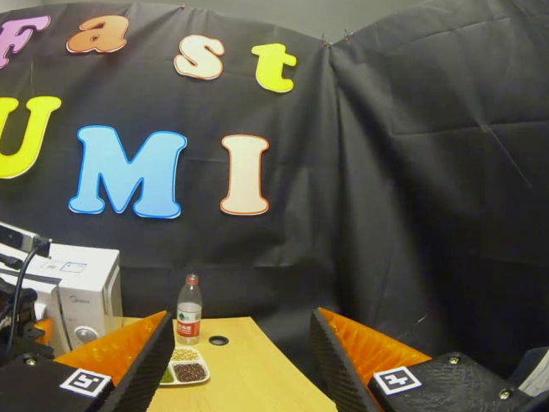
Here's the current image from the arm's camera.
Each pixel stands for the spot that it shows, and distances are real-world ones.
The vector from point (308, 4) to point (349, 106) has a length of 1142 mm.
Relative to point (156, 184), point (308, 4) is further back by 554 mm.
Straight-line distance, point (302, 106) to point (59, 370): 1105 mm.
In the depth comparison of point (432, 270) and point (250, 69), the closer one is point (432, 270).
